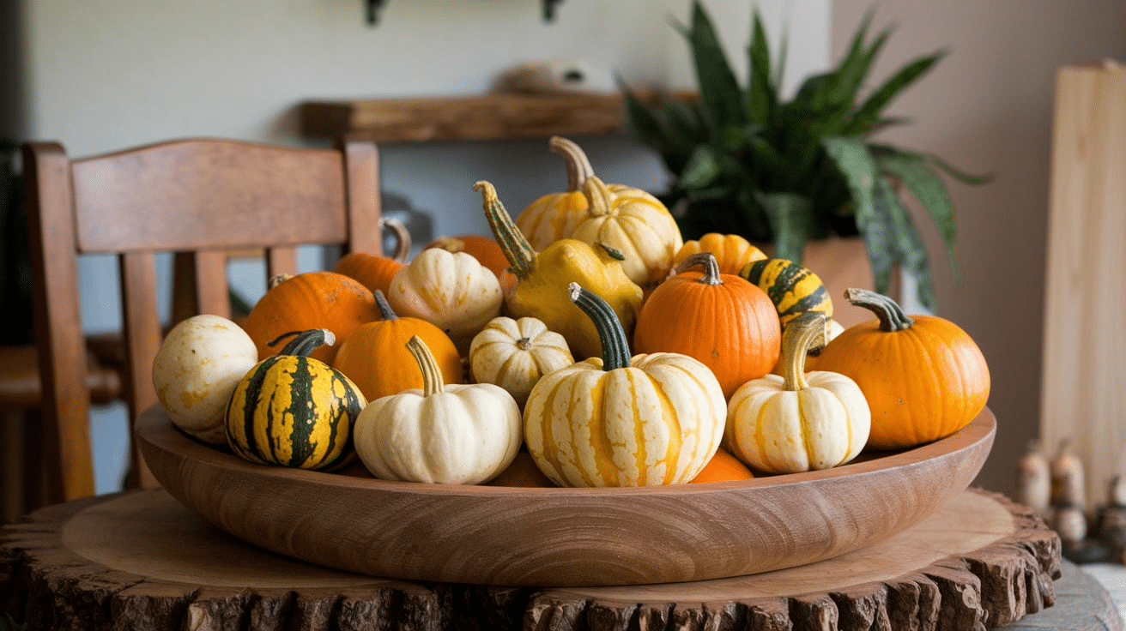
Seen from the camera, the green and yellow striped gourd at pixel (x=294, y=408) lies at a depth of 0.902 m.
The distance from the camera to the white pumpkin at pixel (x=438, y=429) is 0.885 m.
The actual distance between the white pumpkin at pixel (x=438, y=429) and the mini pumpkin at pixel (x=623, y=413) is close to 0.095 m.
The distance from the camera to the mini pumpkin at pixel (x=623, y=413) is 0.884 m.
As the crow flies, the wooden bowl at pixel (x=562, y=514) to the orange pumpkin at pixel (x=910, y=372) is 0.239 m.
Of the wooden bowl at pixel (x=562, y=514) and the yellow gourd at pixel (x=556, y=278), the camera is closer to the wooden bowl.
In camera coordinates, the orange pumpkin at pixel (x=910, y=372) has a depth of 0.966 m.
